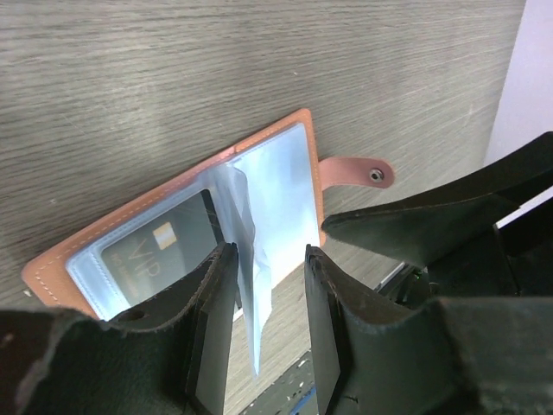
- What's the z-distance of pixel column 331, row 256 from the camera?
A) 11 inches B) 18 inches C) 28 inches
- A) 11 inches
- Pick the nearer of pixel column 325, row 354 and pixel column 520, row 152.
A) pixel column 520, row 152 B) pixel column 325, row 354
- B) pixel column 325, row 354
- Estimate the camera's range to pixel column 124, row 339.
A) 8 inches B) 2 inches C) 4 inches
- B) 2 inches
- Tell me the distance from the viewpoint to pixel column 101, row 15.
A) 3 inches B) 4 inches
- B) 4 inches
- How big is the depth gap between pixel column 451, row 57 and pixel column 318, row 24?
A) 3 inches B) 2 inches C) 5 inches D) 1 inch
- C) 5 inches
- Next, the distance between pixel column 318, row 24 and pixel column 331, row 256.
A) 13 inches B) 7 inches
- B) 7 inches
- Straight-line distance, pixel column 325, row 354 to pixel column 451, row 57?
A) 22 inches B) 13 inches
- B) 13 inches
